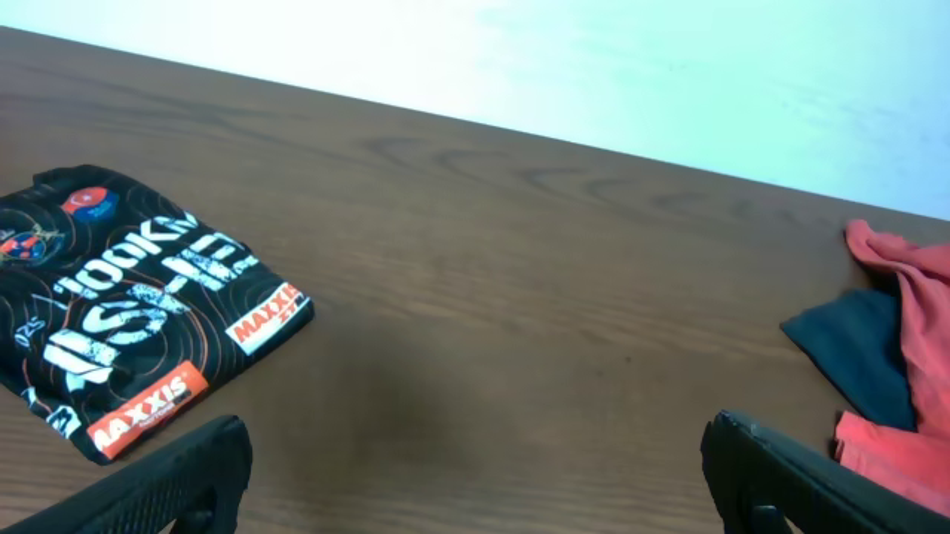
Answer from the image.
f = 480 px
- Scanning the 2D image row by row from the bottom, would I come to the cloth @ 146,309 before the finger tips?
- No.
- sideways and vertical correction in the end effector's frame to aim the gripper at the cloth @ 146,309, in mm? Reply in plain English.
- Aligning the claw with the cloth @ 146,309 in the gripper's own frame takes 242 mm left and 108 mm down.
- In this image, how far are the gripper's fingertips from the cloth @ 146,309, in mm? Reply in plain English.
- Straight-line range from the fingertips to the cloth @ 146,309: 349 mm.
